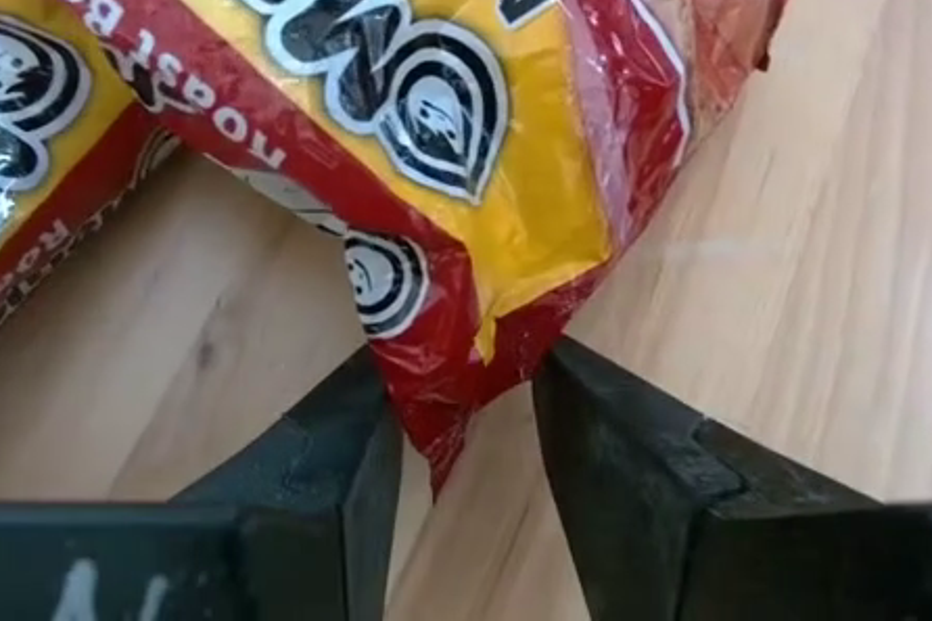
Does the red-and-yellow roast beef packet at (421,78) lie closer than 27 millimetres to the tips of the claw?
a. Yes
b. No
b. No

